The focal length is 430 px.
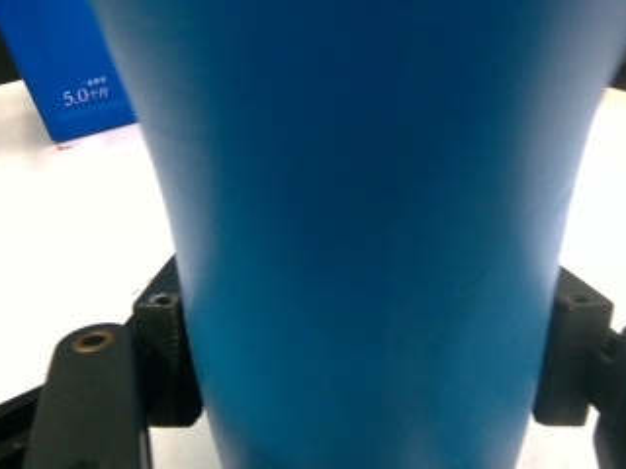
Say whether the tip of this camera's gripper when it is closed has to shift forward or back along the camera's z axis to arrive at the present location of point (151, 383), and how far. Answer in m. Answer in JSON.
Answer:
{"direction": "back", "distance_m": 0.039}

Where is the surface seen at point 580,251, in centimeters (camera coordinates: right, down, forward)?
(12.2, 0.8, 19.4)

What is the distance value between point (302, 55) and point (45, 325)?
0.184 metres

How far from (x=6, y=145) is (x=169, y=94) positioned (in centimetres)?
35.8

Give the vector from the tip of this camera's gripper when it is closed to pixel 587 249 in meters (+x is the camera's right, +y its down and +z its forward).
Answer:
(0.118, 0.000, 0.082)

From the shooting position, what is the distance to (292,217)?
0.044 meters

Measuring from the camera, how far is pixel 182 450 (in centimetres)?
13.0

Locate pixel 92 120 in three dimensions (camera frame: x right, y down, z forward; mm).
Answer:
(-171, -89, 327)

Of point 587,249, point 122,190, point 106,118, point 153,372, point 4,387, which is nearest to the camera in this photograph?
point 153,372

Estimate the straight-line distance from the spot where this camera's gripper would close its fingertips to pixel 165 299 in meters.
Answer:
0.051

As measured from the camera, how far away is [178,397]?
2.92 inches

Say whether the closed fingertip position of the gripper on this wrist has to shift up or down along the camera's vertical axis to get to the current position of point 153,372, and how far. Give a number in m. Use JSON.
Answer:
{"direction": "down", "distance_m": 0.018}

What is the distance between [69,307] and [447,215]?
185mm

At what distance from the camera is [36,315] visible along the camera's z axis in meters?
0.180

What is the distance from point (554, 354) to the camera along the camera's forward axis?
72mm

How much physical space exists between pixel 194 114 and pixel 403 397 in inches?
1.64

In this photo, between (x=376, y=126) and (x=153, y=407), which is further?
(x=153, y=407)

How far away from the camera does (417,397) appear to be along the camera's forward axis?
0.176 ft

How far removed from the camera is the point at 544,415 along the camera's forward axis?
75 mm

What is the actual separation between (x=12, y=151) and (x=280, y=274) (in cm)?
35.4

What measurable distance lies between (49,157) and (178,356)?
29.5 centimetres

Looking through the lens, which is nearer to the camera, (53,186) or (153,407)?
(153,407)

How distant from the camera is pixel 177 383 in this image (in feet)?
0.241

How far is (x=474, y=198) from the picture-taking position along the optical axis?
4.3 centimetres

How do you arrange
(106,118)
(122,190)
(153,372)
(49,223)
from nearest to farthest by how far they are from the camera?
(153,372), (49,223), (122,190), (106,118)

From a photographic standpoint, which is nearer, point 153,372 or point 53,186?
point 153,372

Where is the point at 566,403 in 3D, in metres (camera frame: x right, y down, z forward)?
(0.044, 0.029, 0.074)
